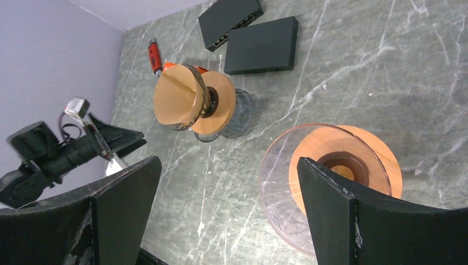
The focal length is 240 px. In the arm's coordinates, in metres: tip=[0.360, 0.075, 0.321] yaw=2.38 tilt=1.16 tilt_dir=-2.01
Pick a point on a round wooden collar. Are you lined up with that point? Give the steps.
Round wooden collar: pixel (208, 125)
Going straight down, the gripper lands at: (346, 170)
Offset right in the image ≈ -0.207 m
Offset up in the image ≈ 0.082 m
Image right, in the arm's axes = (cos(yaw), sin(yaw)) = (cos(2.38), sin(2.38)) = (-0.724, 0.690)
Image up, in the arm's axes = (-sin(yaw), cos(yaw)) = (-0.690, -0.724)
Move = offset right × image right + offset up × image up = -0.207 × (-0.724, 0.690) + 0.082 × (-0.690, -0.724) = (0.093, -0.202) m
Target = tip + move = (0.360, 0.075) + (0.093, -0.202) = (0.453, -0.127) m
Length of the move = √(0.093² + (-0.202)²) = 0.222 m
Lined up (within 0.02 m)? 0.222 ≥ 0.02, so no
